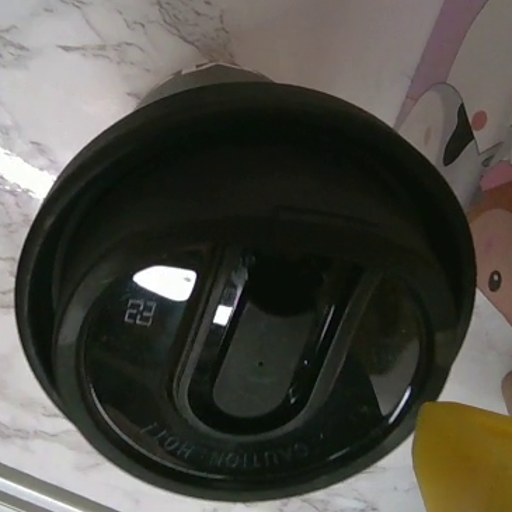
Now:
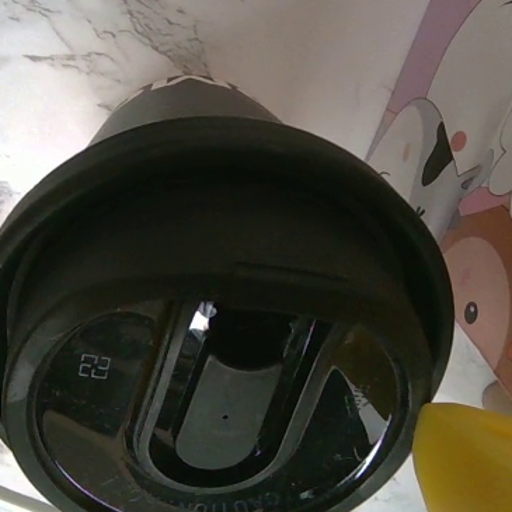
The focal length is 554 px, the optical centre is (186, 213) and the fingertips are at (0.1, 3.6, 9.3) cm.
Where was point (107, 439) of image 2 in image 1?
[148, 385]
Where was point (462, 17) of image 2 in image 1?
[481, 3]
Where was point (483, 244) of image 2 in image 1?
[505, 215]
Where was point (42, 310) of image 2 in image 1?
[95, 255]
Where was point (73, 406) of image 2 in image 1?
[118, 351]
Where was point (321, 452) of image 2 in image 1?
[349, 403]
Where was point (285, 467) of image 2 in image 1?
[315, 417]
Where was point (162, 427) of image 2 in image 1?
[200, 373]
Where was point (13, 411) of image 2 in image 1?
[63, 354]
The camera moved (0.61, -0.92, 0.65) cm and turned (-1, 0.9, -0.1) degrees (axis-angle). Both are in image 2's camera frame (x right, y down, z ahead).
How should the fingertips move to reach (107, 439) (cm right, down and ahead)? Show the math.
Same point in image 1: (148, 385)
Lens distortion: small
Corrected for the turn = (148, 385) rotated by (1, -0.9, 0.1) degrees = (139, 375)
Disparity in y = 375 - 439 = -64 px
Pixels from centre = 375 - 213 = 162 px
Depth = (focal length * move down - pixels from centre * move ahead) / disparity = (554 * (-0.92) - 162 * 0.65) / (-64) = (-509.68 - 105.3) / (-64) = -614.98 / (-64) = 9.6 cm
Right of the camera = (x - centre x) * depth / focal length = (107 - 186) * 9.6 / 554 = -1.4 cm
Down from the camera = (y - centre y) * depth / focal length = (439 - 213) * 9.6 / 554 = 3.9 cm
From the fingertips = (right, down, depth) - fingertips = (-1.4, 3.9, 9.6) - (0.1, 3.6, 9.3) = (-1.5, 0.3, 0.3) cm
Between the fingers? yes
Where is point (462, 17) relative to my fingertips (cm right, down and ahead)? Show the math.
Same point in image 1: (481, 3)
Lens distortion: small
Corrected for the turn = (481, 3) rotated by (1, -0.9, 0.1) degrees = (472, -6)
Disparity in y = -6 - 17 = -23 px
Pixels from centre = -6 - 213 = -219 px
Depth = (focal length * move down - pixels from centre * move ahead) / disparity = (554 * (-0.92) - (-219) * 0.65) / (-23) = (-509.68 - (-142.35)) / (-23) = -367.33 / (-23) = 16.0 cm
Right of the camera = (x - centre x) * depth / focal length = (462 - 186) * 16.0 / 554 = 8.0 cm
Down from the camera = (y - centre y) * depth / focal length = (17 - 213) * 16.0 / 554 = -5.7 cm
From the fingertips = (right, down, depth) - fingertips = (8.0, -5.7, 16.0) - (0.1, 3.6, 9.3) = (7.9, -9.3, 6.7) cm
Between the fingers? no
